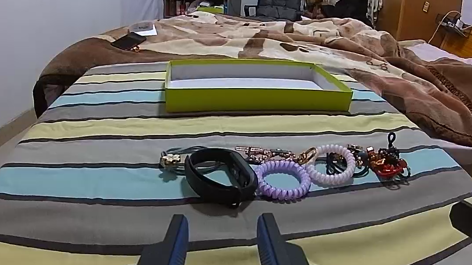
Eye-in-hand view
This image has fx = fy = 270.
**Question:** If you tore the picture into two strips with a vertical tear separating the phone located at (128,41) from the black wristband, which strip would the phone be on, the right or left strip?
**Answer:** Left

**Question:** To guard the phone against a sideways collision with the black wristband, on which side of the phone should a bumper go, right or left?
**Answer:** Right

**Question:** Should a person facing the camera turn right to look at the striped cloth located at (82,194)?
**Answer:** Yes

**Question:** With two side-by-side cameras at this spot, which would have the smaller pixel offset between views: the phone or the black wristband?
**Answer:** The phone

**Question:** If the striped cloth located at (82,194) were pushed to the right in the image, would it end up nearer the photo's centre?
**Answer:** Yes

